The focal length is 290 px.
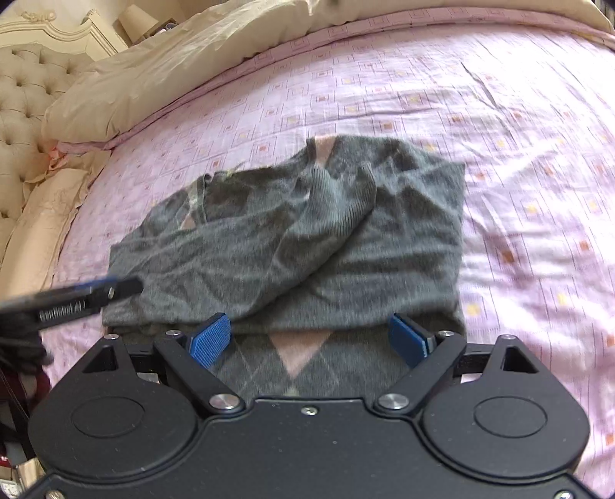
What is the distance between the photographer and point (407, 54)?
360 millimetres

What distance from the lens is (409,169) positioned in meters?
0.253

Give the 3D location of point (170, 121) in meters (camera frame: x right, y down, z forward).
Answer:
(-0.321, -0.300, 0.551)

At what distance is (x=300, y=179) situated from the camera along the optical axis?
0.965ft

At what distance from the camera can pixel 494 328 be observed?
0.175 meters

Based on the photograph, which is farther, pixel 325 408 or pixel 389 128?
pixel 389 128

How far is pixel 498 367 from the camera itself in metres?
0.066

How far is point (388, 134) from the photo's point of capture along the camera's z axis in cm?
29.5

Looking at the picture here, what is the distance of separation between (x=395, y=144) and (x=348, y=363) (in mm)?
211

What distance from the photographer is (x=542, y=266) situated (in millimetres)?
176

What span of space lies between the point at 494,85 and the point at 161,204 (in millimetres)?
495

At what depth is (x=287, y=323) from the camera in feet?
0.745

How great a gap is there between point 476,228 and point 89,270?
1.930 feet

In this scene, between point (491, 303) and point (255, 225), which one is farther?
point (255, 225)

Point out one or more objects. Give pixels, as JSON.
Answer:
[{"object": "tufted headboard", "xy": [27, 96]}]

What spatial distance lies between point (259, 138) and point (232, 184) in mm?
94

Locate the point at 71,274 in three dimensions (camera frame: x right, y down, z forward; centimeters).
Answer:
(-51.0, 4.6, 45.0)

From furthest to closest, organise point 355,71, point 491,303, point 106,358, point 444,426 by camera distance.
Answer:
point 355,71, point 491,303, point 106,358, point 444,426
